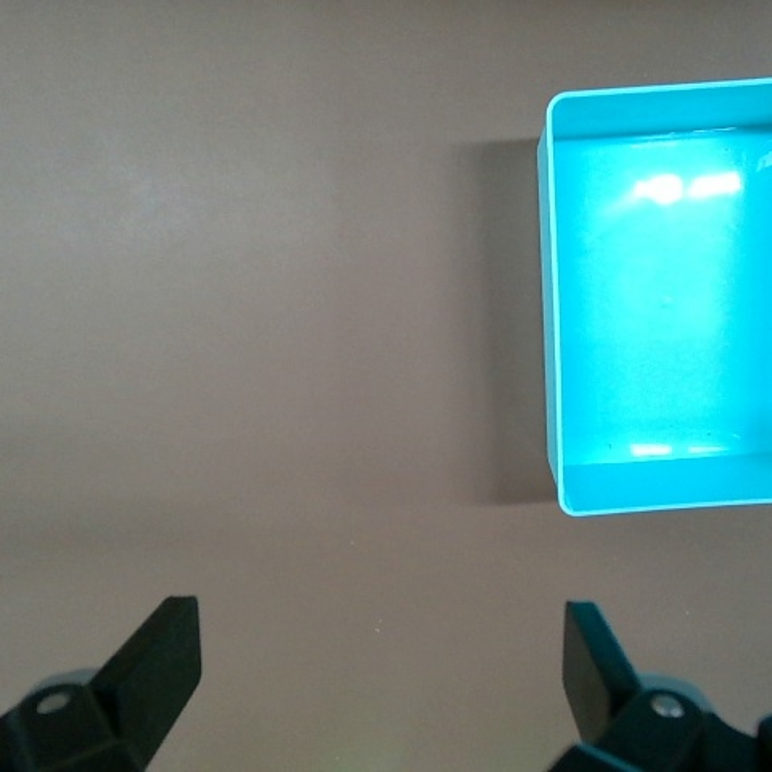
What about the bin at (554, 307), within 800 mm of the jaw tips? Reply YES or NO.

YES.

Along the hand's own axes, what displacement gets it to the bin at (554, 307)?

Right 117 mm, up 85 mm and forward 357 mm.

